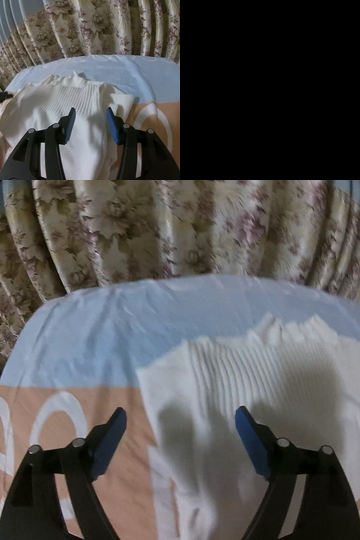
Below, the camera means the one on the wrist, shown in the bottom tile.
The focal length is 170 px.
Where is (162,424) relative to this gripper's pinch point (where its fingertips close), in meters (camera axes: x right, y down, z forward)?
(-0.016, 0.024, 0.021)

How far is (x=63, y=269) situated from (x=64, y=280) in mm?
38

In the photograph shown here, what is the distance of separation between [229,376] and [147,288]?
22.2 centimetres

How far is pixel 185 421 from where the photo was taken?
15.3 cm

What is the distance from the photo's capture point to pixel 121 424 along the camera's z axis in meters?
0.102

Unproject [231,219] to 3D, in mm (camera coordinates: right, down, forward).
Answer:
(149, -414, 357)

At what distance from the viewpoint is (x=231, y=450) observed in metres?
0.133

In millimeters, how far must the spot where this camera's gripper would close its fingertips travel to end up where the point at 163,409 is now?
36

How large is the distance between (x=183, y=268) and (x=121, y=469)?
1.770 ft

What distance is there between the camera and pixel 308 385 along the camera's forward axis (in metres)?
0.171

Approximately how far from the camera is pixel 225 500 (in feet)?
0.345

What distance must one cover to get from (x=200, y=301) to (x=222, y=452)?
8.88 inches

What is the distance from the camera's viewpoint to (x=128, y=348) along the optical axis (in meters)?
0.214

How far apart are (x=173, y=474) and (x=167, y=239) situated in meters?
0.532

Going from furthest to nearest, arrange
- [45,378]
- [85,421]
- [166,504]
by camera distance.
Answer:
[45,378] > [85,421] > [166,504]

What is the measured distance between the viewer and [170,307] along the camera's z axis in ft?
0.854

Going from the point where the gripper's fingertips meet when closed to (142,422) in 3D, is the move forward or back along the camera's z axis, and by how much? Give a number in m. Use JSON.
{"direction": "forward", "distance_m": 0.028}

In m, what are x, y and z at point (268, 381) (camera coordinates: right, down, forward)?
(0.101, 0.025, 0.176)

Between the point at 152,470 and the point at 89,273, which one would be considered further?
the point at 89,273

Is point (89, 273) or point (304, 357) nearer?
point (304, 357)

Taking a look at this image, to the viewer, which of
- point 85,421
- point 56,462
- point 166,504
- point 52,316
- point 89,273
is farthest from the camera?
point 89,273

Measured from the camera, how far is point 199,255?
49.8 cm

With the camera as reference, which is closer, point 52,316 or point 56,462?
point 56,462

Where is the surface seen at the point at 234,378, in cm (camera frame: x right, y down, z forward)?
(5.9, 2.0, 17.9)

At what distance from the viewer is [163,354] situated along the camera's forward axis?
0.207m

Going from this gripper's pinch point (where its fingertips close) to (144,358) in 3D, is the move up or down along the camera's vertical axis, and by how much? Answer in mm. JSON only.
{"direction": "up", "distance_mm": 38}

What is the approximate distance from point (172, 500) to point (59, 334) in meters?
0.285
